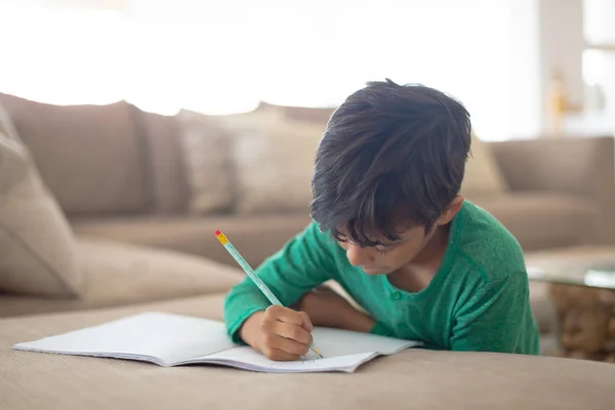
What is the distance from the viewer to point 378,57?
4.40m

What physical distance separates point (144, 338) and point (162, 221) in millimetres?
1532

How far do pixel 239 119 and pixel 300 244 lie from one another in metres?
1.75

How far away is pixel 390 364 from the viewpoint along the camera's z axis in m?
0.87

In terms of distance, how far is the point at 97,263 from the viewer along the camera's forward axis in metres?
1.67

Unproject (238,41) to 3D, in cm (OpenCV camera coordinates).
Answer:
(-35, -84, 393)

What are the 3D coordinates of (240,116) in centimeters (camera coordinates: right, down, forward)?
(-25, -34, 291)

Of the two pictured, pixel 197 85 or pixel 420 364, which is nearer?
pixel 420 364

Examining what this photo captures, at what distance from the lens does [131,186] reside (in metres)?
2.69

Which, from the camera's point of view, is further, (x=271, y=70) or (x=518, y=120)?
(x=518, y=120)

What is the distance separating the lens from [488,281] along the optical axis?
3.24 feet

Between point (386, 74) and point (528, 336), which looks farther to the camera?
point (386, 74)

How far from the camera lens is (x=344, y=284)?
1.20m

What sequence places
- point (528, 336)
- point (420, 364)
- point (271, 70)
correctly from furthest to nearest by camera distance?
point (271, 70) → point (528, 336) → point (420, 364)

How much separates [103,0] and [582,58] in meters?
3.20

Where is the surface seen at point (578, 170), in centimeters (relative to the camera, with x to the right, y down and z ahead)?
(113, -14, 321)

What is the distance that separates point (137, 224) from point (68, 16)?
1.40m

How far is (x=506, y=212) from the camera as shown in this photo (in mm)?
2779

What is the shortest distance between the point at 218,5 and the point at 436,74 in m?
1.45

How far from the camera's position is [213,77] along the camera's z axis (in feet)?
12.7

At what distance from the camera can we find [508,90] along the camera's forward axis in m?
4.92

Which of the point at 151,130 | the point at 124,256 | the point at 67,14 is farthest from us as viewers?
the point at 67,14

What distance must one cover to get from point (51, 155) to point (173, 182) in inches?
17.1
